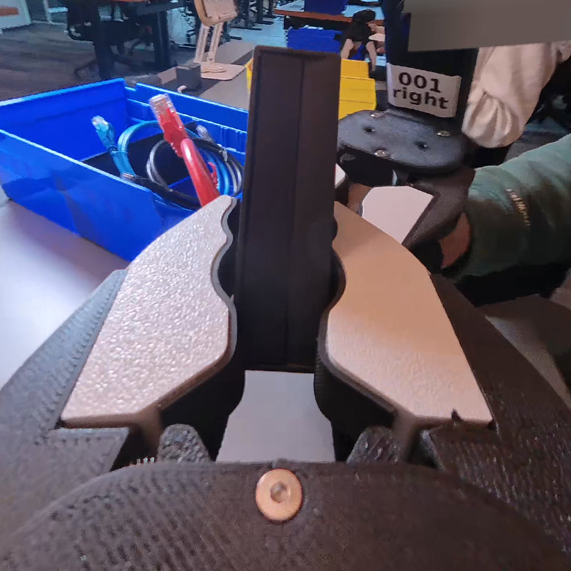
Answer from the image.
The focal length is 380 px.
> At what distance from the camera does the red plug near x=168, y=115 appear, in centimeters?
20.0cm
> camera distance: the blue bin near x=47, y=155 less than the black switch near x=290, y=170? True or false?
False
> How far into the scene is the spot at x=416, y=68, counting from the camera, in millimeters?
186mm
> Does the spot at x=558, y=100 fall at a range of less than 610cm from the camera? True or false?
True
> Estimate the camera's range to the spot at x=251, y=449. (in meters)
0.257m
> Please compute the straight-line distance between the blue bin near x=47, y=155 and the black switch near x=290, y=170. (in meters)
0.324m
